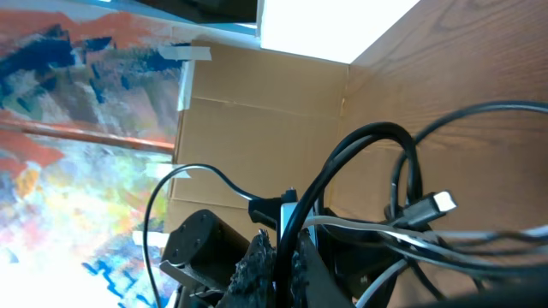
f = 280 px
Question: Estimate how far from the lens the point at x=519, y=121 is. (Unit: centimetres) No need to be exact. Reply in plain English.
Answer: I'd estimate 35 centimetres.

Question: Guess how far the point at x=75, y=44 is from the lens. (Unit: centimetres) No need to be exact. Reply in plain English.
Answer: 99 centimetres or so.

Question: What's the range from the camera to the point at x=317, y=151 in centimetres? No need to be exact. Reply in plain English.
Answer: Its depth is about 106 centimetres.

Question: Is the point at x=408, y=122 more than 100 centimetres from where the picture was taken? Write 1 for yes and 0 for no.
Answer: 0

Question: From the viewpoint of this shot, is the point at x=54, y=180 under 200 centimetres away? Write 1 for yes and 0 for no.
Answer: 1

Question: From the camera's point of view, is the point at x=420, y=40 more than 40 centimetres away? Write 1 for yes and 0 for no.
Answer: 1

